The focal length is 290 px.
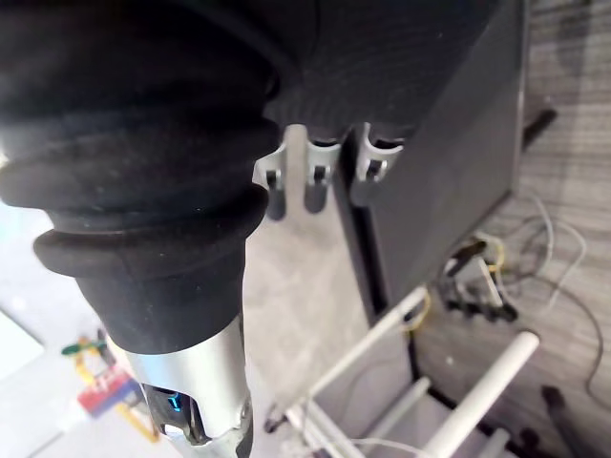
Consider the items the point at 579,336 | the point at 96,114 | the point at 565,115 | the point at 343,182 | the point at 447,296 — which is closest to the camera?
the point at 96,114

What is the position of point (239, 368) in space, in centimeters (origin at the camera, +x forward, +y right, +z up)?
(8.4, -1.8, -3.9)

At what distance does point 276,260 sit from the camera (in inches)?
9.79

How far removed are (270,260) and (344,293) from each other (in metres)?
0.108

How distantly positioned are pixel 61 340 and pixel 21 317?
0.287 ft

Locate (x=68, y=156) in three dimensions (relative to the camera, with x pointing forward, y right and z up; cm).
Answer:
(4.4, -3.6, 1.2)

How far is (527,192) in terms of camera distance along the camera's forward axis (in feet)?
2.247

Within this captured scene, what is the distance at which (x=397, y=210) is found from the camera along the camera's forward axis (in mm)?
322

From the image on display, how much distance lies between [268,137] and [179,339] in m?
0.051

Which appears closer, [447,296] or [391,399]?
[447,296]

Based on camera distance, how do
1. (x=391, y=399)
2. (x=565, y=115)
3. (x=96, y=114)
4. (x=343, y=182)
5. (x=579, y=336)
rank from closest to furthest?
(x=96, y=114)
(x=343, y=182)
(x=565, y=115)
(x=579, y=336)
(x=391, y=399)

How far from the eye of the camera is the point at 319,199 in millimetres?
170

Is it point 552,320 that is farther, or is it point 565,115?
point 552,320

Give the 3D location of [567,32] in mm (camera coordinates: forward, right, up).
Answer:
(475, 463, 352)

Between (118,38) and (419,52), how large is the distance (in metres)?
0.058

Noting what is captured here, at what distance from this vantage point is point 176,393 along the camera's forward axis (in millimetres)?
75

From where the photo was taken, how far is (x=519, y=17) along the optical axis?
36.5 cm

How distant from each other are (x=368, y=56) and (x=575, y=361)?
46.29 inches

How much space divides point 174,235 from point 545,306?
1.069 m

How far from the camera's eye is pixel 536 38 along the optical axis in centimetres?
51.5

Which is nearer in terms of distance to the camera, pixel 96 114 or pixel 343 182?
pixel 96 114

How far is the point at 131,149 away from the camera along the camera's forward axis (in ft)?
0.145

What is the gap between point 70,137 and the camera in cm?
4.3
